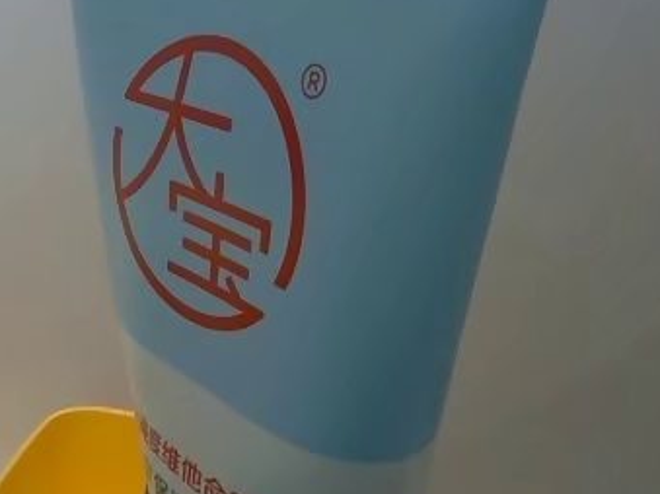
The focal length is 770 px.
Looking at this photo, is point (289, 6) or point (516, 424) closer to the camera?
point (289, 6)

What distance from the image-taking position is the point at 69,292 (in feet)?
1.46

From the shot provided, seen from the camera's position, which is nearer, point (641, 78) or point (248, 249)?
point (248, 249)

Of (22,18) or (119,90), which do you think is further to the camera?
(22,18)

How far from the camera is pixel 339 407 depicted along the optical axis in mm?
92

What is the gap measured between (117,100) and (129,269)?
2.2cm

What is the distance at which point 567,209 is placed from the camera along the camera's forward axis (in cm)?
45.9

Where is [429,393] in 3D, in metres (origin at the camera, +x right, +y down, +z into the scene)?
(0.012, 0.018, 0.096)

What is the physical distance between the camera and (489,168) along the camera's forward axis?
0.268ft

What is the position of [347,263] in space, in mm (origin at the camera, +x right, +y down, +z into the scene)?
(2, 2, 82)

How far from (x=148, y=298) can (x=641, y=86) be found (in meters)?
0.41

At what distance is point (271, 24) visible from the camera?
73 mm

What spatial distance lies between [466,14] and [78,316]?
416 mm

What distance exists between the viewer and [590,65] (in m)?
0.45

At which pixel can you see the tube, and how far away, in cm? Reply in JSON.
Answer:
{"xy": [294, 251], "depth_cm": 8.2}

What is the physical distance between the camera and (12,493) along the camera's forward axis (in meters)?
0.34

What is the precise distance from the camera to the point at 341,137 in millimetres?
76
